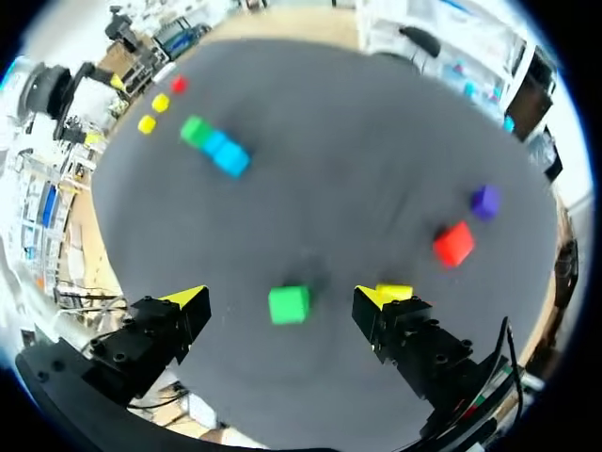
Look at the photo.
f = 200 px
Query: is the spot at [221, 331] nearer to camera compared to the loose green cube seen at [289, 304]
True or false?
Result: False
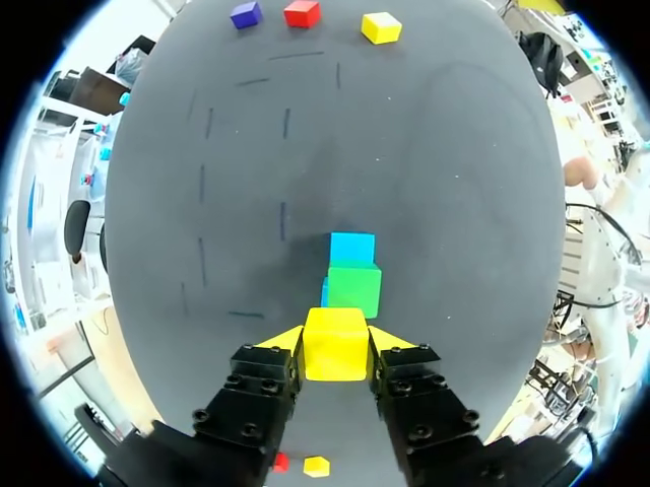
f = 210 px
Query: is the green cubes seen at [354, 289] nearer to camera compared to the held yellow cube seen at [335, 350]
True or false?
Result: False
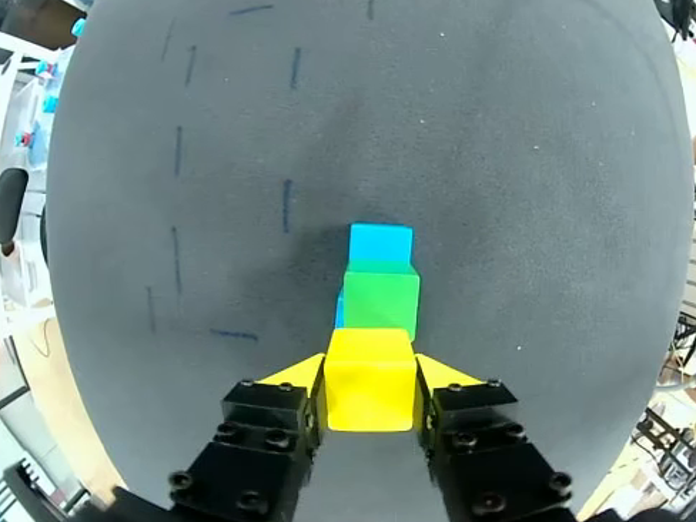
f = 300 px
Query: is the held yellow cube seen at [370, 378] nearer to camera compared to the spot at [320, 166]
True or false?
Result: True
